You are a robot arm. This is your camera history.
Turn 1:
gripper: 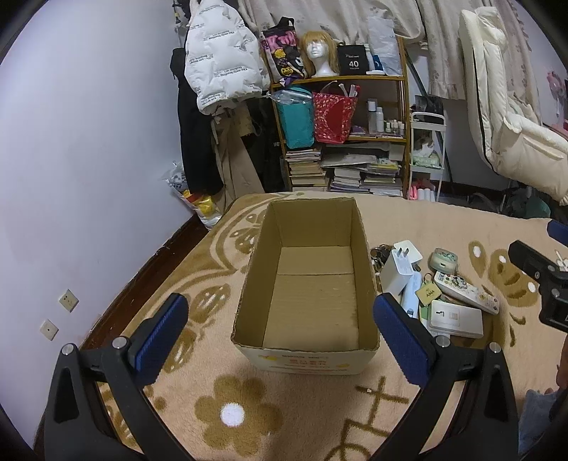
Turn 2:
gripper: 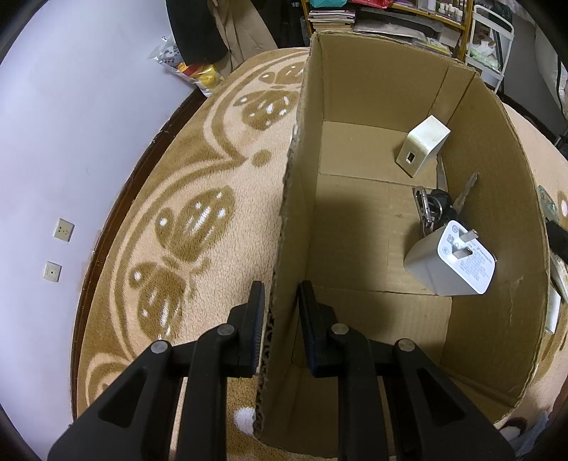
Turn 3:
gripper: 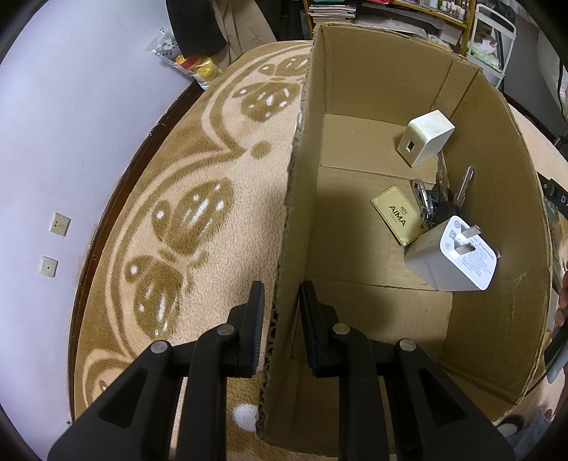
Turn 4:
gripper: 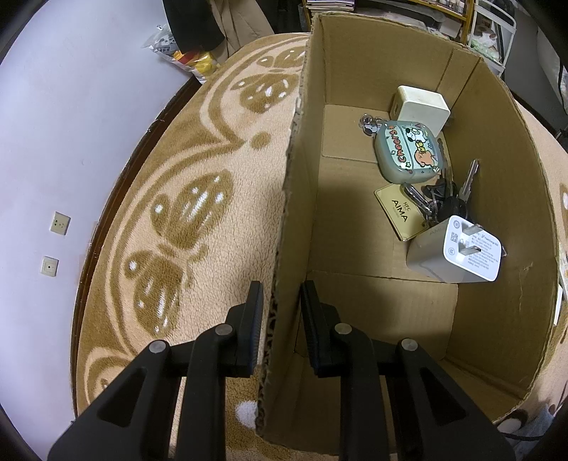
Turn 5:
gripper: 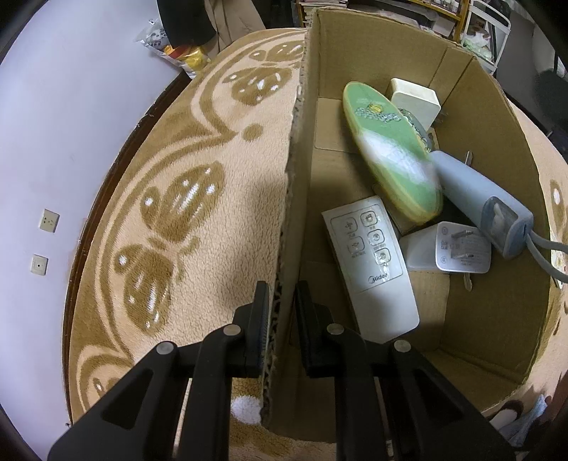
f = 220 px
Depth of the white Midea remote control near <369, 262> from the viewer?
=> 14.2 cm
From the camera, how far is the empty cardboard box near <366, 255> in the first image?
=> 25.5 cm
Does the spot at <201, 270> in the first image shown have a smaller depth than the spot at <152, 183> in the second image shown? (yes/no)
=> no
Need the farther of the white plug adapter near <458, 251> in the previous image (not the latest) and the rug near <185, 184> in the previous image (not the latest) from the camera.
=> the rug
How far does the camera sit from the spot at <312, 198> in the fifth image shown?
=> 17.3 cm
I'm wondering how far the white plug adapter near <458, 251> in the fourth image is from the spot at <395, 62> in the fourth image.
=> 15.5 cm
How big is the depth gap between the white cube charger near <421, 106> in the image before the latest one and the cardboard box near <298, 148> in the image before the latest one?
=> 6.2 cm
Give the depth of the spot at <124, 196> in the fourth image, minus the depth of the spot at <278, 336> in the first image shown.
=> 56.0 cm
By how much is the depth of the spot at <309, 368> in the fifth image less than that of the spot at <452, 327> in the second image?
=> 6.5 cm
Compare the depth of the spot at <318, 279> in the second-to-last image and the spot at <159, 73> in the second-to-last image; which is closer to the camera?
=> the spot at <318, 279> in the second-to-last image
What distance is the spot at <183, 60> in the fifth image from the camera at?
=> 67.7 cm
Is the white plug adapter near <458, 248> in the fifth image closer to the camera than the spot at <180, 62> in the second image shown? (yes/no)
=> yes
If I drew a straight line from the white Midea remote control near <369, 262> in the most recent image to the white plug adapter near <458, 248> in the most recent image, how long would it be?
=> 6.3 cm
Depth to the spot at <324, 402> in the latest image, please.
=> 12.5 cm
